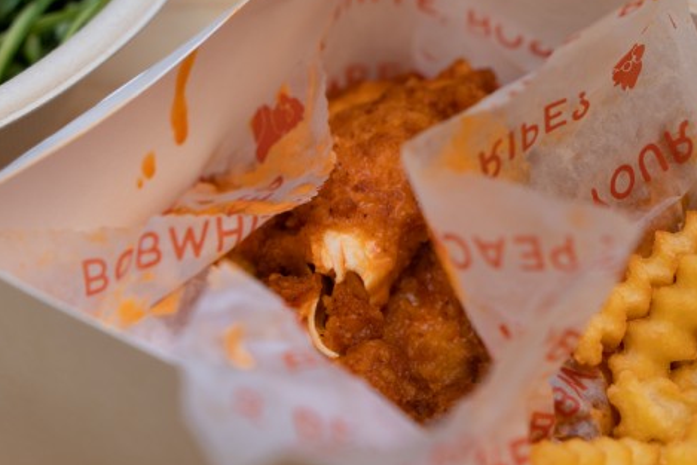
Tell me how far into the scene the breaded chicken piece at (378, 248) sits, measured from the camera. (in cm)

About 48.9 cm.

